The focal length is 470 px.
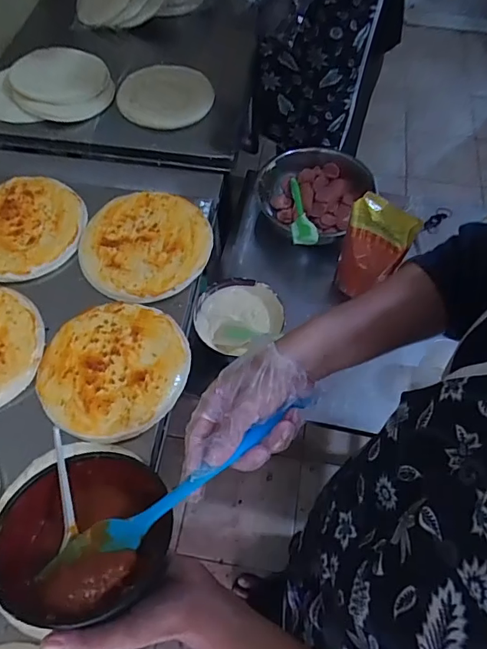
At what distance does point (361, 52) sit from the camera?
1.026 meters

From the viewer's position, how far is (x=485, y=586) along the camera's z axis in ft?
0.758

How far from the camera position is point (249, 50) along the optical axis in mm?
1103

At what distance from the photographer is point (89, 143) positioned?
38.44 inches

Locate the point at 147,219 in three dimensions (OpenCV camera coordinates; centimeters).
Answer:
(-15.2, -16.6, 74.1)

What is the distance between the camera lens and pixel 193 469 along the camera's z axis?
1.272 ft

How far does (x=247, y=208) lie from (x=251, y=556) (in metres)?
0.893

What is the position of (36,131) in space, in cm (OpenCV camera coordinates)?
(-44.1, -41.4, 99.6)

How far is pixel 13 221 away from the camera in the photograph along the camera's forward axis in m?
0.749

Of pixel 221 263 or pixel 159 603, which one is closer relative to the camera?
pixel 159 603

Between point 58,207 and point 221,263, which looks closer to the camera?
point 58,207

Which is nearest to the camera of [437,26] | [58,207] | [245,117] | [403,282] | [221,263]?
[403,282]

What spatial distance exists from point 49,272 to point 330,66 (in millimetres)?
766

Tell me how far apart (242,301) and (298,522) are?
0.704 meters

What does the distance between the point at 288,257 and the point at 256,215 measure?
0.120m

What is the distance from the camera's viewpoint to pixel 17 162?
3.144 feet

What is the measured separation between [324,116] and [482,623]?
1121 millimetres

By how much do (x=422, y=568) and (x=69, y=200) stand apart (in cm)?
70.7

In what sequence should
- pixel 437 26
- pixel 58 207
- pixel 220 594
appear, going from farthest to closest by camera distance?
pixel 437 26 → pixel 58 207 → pixel 220 594

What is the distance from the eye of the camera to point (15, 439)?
2.113ft

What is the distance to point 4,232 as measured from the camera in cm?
74.1

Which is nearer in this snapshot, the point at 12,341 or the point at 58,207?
the point at 12,341

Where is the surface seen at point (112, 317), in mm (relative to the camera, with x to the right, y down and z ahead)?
(-186, -10, 662)
